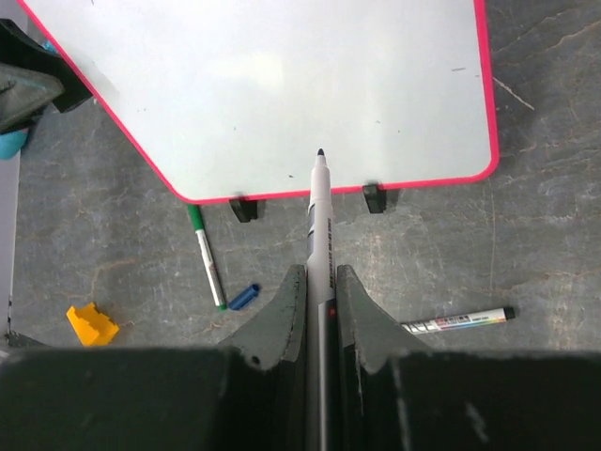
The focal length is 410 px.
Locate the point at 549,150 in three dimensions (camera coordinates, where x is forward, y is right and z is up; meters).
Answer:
(0.319, 0.206, 0.062)

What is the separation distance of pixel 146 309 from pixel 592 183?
521 mm

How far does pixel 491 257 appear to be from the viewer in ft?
1.12

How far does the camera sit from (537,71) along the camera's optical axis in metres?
0.32

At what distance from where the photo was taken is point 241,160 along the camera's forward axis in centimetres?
40.1

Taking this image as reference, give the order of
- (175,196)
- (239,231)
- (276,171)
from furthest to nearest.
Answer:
(175,196) > (239,231) > (276,171)

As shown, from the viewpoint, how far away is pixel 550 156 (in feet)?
1.05

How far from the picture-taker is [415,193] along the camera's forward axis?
0.37m

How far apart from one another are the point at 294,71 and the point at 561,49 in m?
0.22

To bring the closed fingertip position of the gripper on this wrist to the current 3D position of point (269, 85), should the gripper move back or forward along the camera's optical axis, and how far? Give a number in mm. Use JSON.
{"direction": "forward", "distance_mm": 175}

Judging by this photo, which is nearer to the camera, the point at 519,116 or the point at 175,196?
the point at 519,116

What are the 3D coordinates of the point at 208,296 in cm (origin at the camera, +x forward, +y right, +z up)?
(50.0, -11.0, -8.6)

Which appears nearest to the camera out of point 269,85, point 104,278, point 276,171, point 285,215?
point 269,85

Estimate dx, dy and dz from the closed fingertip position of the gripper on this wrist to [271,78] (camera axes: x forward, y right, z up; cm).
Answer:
(17.0, -3.1, 13.3)

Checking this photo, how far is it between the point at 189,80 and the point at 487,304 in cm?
32.1

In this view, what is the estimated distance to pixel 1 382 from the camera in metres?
0.03

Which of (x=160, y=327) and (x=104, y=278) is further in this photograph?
(x=104, y=278)

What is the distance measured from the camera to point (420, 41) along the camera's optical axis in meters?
0.26

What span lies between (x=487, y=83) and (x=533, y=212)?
125 mm

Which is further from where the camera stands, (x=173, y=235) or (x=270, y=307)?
(x=173, y=235)

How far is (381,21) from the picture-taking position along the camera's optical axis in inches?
10.14

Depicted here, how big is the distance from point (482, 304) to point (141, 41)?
361 millimetres

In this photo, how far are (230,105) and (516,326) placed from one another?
309mm

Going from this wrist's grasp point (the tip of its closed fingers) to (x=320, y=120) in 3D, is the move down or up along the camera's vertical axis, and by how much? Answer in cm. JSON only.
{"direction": "up", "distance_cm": 10.4}

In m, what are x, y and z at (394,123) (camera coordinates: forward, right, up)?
(0.312, 0.074, 0.079)

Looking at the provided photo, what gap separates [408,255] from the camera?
378 mm

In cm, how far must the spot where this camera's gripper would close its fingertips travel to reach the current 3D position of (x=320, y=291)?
4.1
